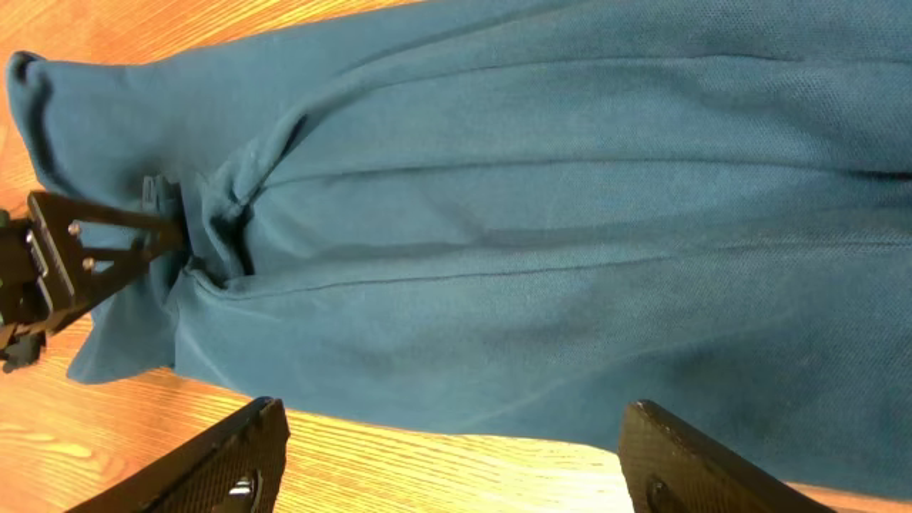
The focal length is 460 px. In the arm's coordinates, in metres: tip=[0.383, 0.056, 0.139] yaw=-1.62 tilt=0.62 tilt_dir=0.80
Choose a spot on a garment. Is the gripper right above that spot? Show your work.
Garment: pixel (546, 207)
Spot straight below the gripper: (597, 317)
Gap right in the image ~ -0.027 m
Gap up in the image ~ 0.055 m
Image right, in the arm's axes = (cos(yaw), sin(yaw)) = (cos(-1.62), sin(-1.62)) = (-0.049, -0.999)
Image up, in the arm's axes = (-sin(yaw), cos(yaw)) = (0.999, -0.049)
Move = gap right * image right + gap up * image up = -0.027 * (-0.049, -0.999) + 0.055 * (0.999, -0.049) = (0.056, 0.024) m
New position = tip + move = (0.383, 0.056) + (0.056, 0.024) = (0.439, 0.080) m
Distance to move = sqrt(0.056**2 + 0.024**2) = 0.061 m
Lined up (within 0.02 m)? 0.061 >= 0.02, so no
